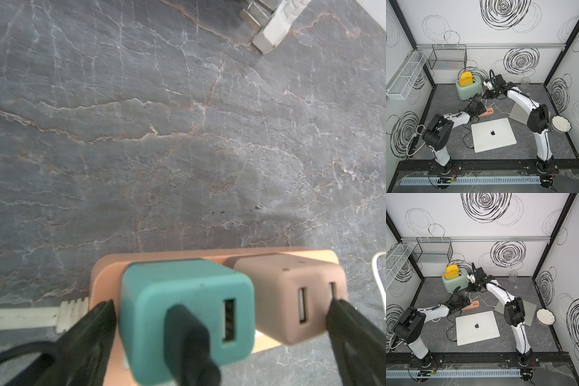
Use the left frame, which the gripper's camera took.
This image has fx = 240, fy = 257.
How far is the beige adapter @ (282,293) from me, looking through this camera?
A: 4.4 centimetres
B: 9.0 centimetres

B

How far is the teal adapter @ (154,293) from me, looking through this camera?
A: 7.4 centimetres
B: 11.0 centimetres
C: 4.9 centimetres

A

How far laterally do the gripper fingers have to travel to be aligned with the teal adapter @ (154,293)?
A: left by 2.0 centimetres
B: right by 2.0 centimetres

A

To grab the beige adapter @ (282,293), do I steer left or right?
A: right
B: left

A

